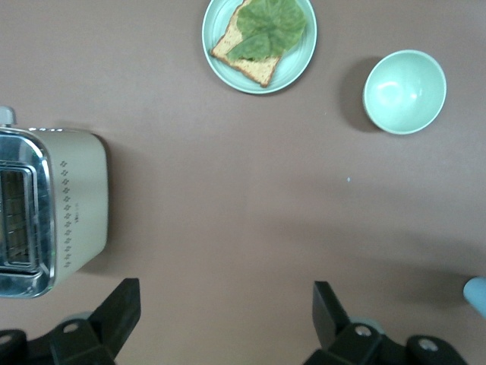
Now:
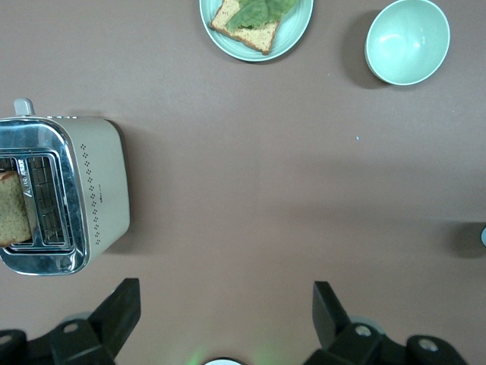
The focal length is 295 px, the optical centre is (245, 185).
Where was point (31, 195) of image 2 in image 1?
[1, 209]
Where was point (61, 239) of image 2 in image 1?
[27, 259]
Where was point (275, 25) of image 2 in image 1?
[276, 60]
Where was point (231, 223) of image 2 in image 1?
[212, 252]
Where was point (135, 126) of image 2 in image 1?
[123, 144]
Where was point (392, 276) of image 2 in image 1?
[372, 322]
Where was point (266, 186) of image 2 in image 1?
[252, 219]
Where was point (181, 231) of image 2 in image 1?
[159, 256]
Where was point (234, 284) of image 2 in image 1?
[209, 316]
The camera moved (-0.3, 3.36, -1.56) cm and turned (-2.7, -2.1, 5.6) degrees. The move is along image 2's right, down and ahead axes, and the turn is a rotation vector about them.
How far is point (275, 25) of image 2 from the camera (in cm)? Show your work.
In image 1: (276, 60)
Lens distortion: small
Without the rotation = (276, 60) rotated by (2.7, 2.1, -5.6) degrees = (274, 40)
Shift in y = 40 − 25 = 15 px
Pixels from centre = 40 − 185 = -145 px
Depth = (focal length × move down − pixels from centre × move ahead) / shift = (295 × 3.36 − (-145) × (-1.56)) / 15 = (991.2 − 226.2) / 15 = 765 / 15 = 51.0 cm
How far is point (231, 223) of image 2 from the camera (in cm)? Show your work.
In image 1: (212, 252)
Lens distortion: small
Without the rotation = (212, 252) rotated by (2.7, 2.1, -5.6) degrees = (229, 240)
Shift in y = 240 − 223 = 17 px
Pixels from centre = 240 − 185 = 55 px
Depth = (focal length × move down − pixels from centre × move ahead) / shift = (295 × 3.36 − 55 × (-1.56)) / 17 = (991.2 − (-85.8)) / 17 = 1077 / 17 = 63.4 cm
